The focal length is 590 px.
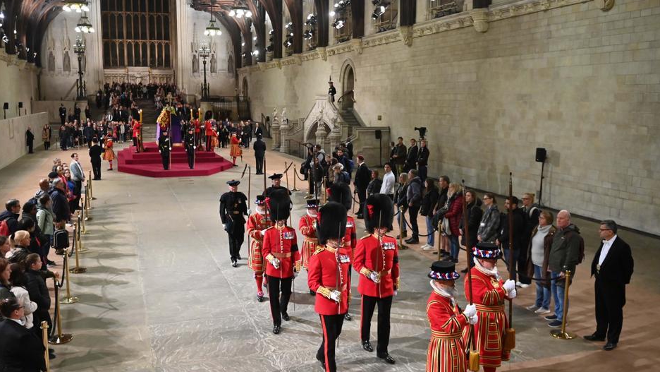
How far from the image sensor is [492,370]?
557 centimetres

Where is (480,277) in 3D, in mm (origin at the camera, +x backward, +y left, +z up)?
(-5366, -1347, -818)

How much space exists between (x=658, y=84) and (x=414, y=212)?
5616 mm

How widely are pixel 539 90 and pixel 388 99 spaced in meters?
9.32

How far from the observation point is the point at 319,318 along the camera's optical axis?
25.6ft

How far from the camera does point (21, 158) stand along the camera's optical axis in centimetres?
2768

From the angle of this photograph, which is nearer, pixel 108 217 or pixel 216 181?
pixel 108 217

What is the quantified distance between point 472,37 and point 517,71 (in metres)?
2.55

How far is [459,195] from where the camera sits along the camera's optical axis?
393 inches

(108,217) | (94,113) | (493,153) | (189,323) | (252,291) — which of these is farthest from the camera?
(94,113)

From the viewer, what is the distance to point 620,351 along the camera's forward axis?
22.6 ft

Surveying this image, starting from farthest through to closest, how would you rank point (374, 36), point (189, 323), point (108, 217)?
point (374, 36)
point (108, 217)
point (189, 323)

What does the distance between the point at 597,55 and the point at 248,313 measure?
34.2ft

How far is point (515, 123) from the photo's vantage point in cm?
1673

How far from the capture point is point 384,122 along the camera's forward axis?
2485cm

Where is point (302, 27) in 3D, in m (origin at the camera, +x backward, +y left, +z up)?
(-34.55, 1.64, 9.19)

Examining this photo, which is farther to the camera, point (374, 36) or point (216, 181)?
point (374, 36)

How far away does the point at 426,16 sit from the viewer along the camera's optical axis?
2140 centimetres

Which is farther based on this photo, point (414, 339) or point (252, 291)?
point (252, 291)

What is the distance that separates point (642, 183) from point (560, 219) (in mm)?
6465

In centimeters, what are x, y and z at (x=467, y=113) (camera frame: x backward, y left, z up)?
(-1899, -433, 228)

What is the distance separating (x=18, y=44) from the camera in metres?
38.6

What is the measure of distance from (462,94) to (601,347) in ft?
43.5
